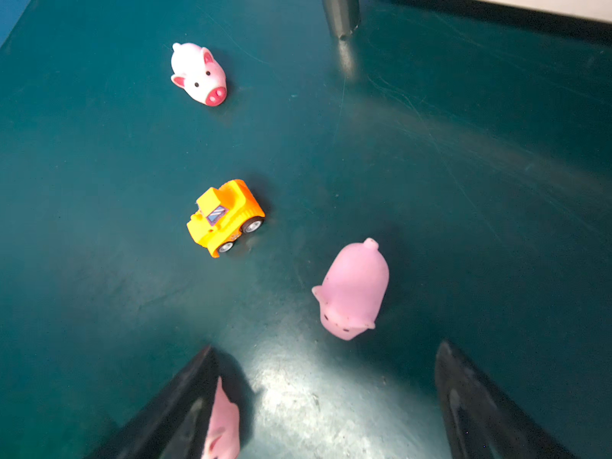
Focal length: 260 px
Reading the picture downward from its upper edge, which comes last, the orange vehicle near (225, 216) or the pigs near (352, 290)?

the pigs

Suppose someone mistakenly exchanged the positions of the orange vehicle near (225, 216) and the pigs near (352, 290). Would the pigs near (352, 290) end up on the left or right of the orange vehicle near (225, 216) from this camera's view?

left

If the camera photo were rotated 180 degrees, which side of the pigs near (352, 290) would the orange vehicle near (225, 216) appear on: left or right?

right

